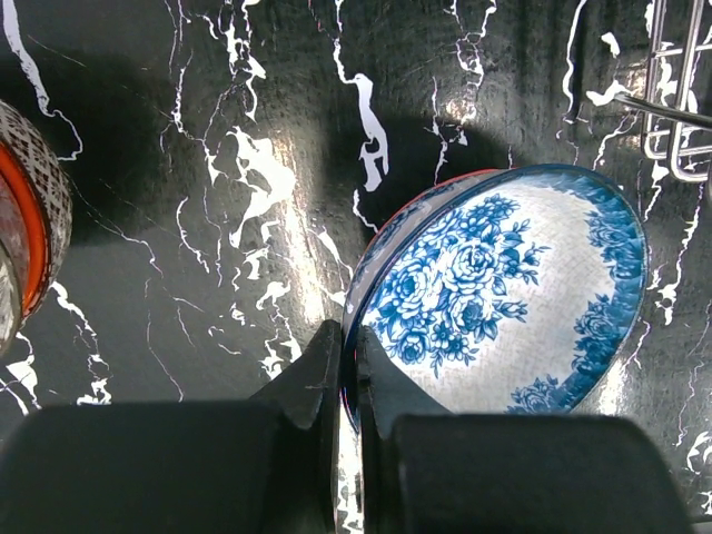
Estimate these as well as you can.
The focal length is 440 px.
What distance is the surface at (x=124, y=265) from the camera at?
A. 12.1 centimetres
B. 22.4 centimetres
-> B
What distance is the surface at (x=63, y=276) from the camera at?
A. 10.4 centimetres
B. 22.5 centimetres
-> B
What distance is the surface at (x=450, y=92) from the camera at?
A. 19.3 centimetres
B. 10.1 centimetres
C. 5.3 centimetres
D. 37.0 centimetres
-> A
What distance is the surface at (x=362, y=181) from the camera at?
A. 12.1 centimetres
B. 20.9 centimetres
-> B
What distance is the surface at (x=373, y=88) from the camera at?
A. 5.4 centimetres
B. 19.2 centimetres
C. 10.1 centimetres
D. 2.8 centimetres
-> B
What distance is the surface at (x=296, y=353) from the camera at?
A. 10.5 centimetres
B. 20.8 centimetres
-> A
